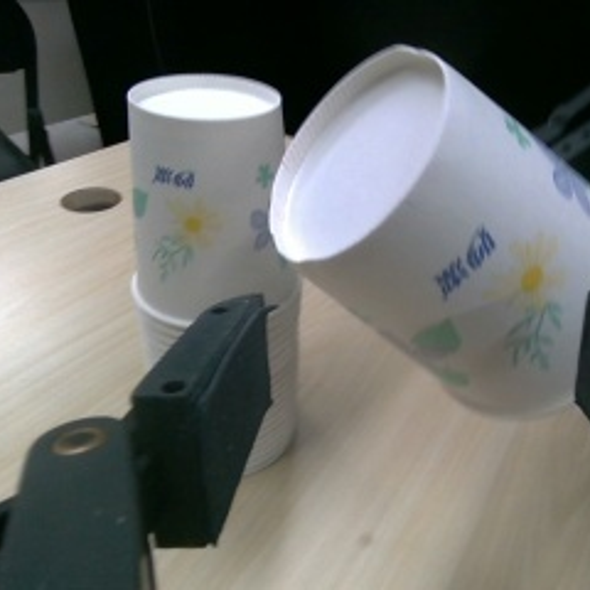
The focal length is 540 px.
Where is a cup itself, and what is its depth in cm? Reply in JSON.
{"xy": [441, 222], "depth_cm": 10.3}
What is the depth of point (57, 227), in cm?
43.1
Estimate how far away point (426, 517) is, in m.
0.27
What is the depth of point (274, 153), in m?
0.19
